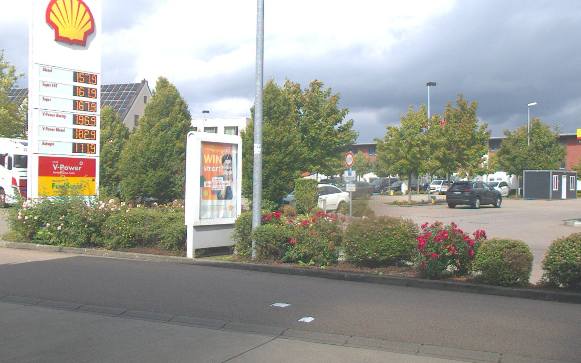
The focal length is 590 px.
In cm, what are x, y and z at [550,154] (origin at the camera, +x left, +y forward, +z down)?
(-2468, 5535, -240)

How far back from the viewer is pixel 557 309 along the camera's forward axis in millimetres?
7498

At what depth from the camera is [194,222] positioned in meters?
13.0

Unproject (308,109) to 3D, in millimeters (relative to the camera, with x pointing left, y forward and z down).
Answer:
(-959, 30871, -3626)

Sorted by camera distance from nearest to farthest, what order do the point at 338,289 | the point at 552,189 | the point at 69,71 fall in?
1. the point at 338,289
2. the point at 69,71
3. the point at 552,189

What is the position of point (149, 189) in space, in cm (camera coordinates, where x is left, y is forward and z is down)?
(779, 3247, 45)

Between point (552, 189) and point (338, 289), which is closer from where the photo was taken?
point (338, 289)

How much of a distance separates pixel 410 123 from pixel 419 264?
1168 inches

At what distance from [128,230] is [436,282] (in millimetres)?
7350

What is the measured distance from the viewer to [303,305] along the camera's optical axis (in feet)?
25.5

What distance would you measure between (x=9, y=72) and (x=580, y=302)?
2489 inches

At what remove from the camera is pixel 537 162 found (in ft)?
179

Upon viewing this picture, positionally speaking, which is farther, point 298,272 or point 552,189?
point 552,189

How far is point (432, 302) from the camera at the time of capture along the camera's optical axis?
7.85 meters

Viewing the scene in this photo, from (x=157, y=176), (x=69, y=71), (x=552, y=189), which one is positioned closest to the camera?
(x=69, y=71)

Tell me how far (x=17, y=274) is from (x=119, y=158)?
27985 millimetres

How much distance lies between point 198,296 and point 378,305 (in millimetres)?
2552

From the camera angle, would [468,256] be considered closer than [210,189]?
Yes

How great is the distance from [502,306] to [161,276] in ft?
18.8

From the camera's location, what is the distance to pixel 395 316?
706 cm

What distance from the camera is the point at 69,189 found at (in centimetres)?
1541

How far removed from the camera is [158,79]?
112 ft

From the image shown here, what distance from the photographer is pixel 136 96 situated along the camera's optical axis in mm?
78821
